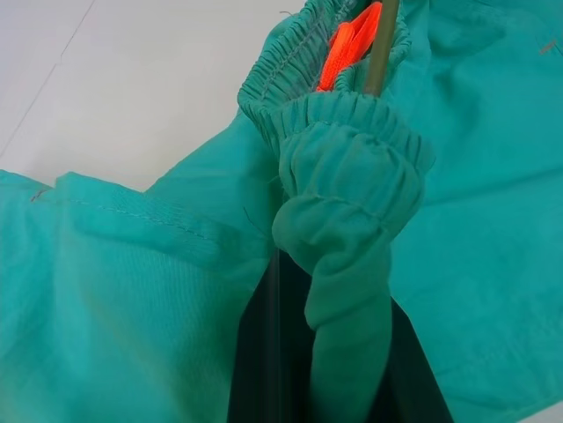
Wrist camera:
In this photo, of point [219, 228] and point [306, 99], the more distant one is point [219, 228].
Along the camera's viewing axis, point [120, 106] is 10 in out.
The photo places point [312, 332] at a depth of 2 in.
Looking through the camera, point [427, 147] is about 3 in away.
